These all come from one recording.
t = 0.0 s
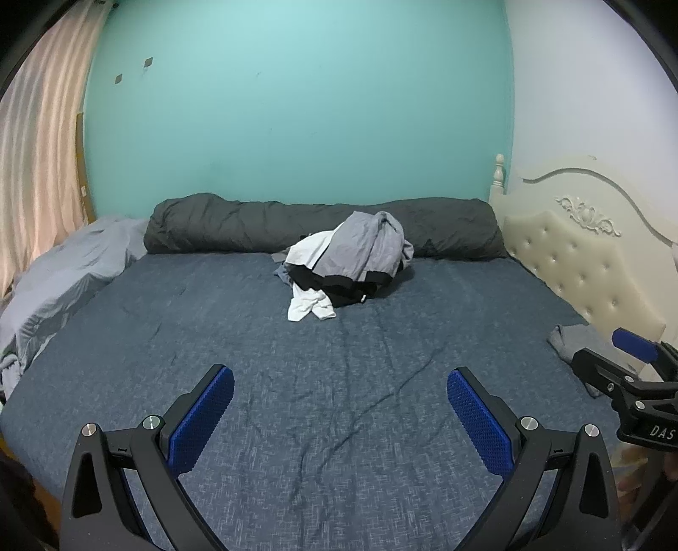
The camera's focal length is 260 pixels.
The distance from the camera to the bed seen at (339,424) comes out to 411 mm.
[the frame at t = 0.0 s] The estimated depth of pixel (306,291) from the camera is 666 mm.
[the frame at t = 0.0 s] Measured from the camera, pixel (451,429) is 394 mm away.
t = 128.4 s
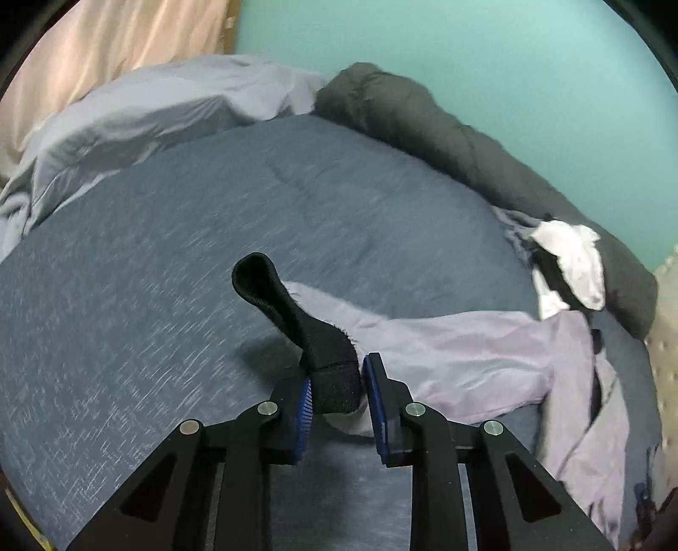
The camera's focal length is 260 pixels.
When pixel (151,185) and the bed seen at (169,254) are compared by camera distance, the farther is pixel (151,185).
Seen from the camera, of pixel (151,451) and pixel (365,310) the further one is pixel (365,310).
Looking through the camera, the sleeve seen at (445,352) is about 281 mm away.
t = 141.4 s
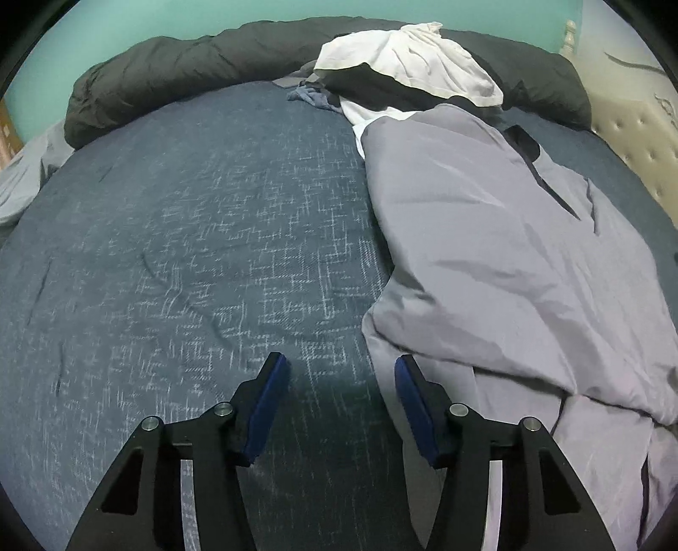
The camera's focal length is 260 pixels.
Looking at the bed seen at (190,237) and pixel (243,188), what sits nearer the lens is the bed seen at (190,237).
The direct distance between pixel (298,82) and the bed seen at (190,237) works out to 455 mm.
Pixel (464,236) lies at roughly 122 mm from the camera.
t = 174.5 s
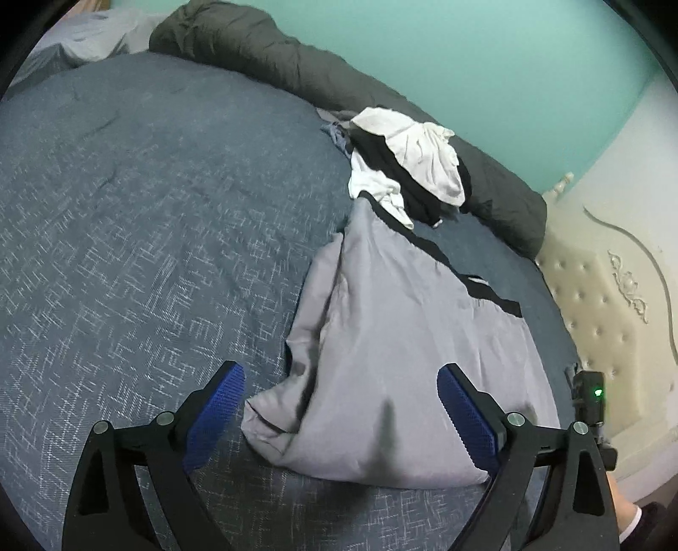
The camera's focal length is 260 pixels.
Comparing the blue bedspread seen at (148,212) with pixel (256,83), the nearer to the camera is the blue bedspread seen at (148,212).
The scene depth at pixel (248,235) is 232 mm.
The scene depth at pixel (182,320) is 154 mm.
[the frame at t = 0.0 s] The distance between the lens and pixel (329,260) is 674 mm.
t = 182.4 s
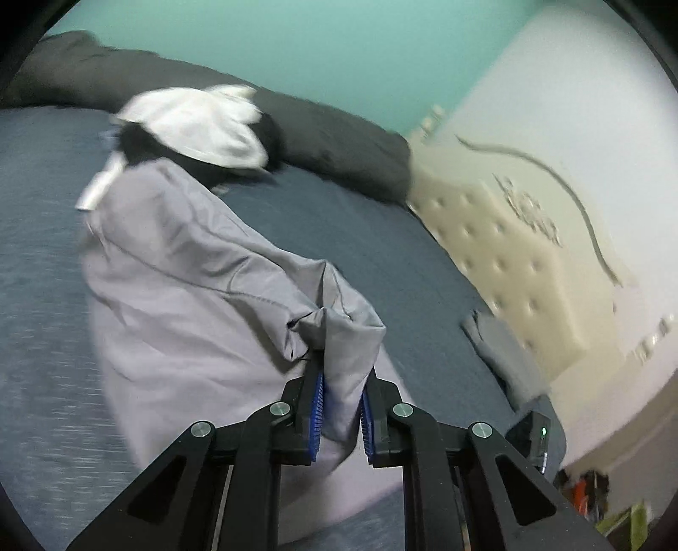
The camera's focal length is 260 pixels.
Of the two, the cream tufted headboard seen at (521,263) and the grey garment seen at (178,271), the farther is the cream tufted headboard.
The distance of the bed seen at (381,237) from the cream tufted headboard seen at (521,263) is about 478 mm.
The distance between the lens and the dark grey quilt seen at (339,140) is 711 mm.
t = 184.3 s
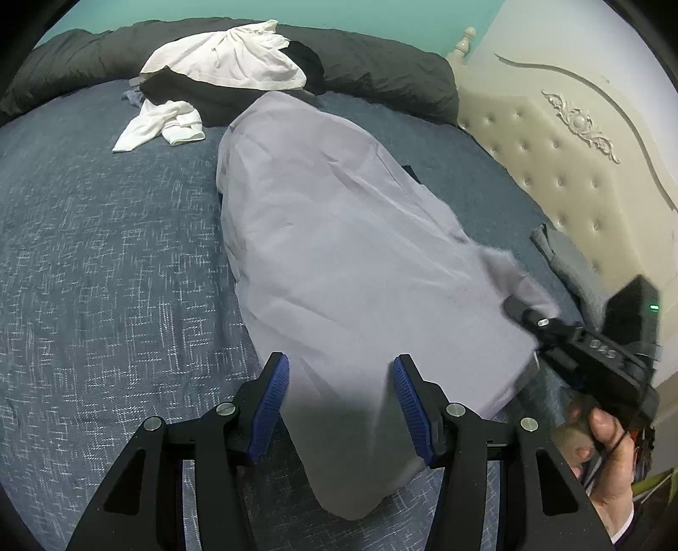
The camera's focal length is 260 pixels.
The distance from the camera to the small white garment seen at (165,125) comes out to 268 mm.
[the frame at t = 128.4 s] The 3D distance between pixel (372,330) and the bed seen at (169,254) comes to 254 mm.
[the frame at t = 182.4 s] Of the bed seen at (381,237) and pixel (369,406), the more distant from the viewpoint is the bed seen at (381,237).
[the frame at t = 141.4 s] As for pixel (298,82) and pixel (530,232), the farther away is pixel (298,82).
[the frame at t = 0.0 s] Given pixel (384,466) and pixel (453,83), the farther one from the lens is pixel (453,83).
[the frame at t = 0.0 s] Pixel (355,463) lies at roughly 350 mm from the camera.
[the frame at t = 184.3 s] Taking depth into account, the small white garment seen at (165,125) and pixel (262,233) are 321 mm apart.
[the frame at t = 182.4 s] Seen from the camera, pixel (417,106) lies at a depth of 880 mm.
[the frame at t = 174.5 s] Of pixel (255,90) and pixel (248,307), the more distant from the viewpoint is pixel (255,90).
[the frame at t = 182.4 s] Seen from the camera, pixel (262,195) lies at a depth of 491 mm.
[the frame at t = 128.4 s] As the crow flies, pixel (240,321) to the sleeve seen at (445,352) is 229 mm.
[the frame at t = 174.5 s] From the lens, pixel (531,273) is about 910 mm away.
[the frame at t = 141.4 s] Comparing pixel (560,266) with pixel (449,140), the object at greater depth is pixel (449,140).
